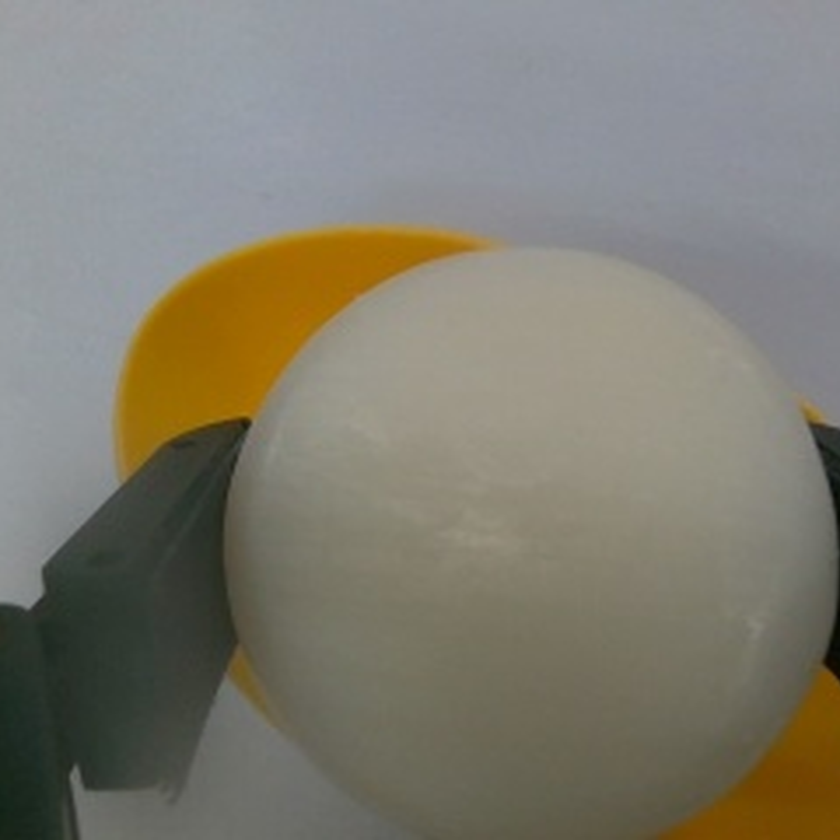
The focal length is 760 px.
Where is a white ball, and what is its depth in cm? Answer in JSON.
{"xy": [533, 551], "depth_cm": 7.1}
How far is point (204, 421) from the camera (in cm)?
12.5
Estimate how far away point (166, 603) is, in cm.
6.9
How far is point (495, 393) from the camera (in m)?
0.075
